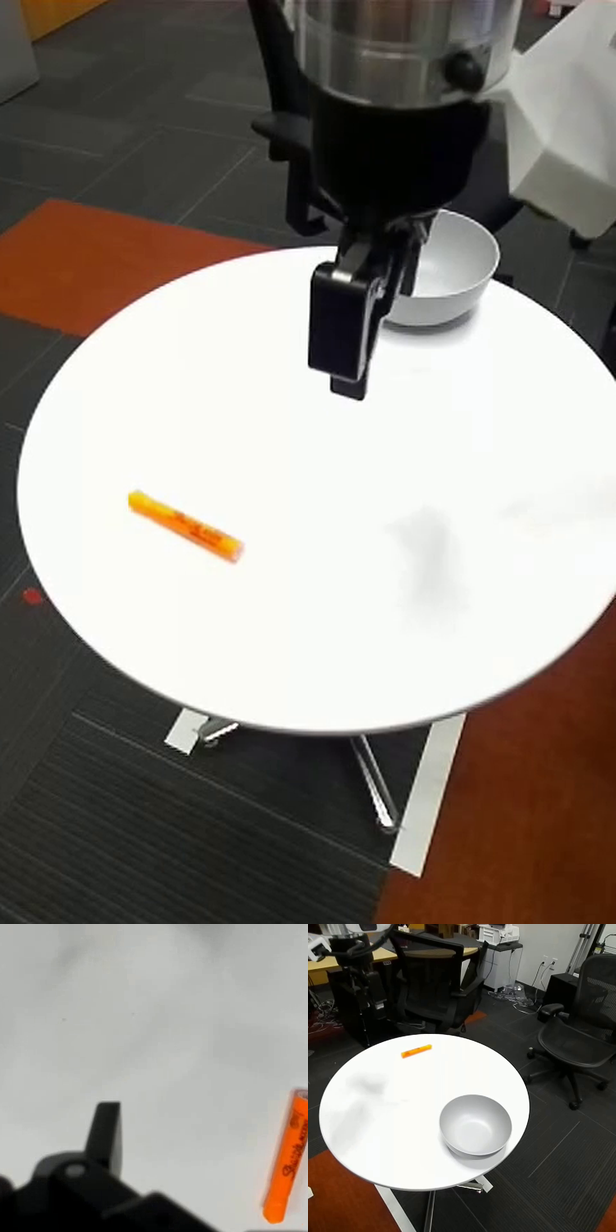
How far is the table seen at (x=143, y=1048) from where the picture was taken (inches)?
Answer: 15.3 inches
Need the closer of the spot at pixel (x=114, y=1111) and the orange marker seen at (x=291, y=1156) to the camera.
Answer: The spot at pixel (x=114, y=1111)
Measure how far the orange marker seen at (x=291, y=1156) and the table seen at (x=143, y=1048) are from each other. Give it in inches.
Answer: 5.6 inches
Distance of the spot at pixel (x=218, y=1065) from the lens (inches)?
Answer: 15.3 inches
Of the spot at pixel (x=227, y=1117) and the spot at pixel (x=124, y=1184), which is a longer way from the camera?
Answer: The spot at pixel (x=227, y=1117)
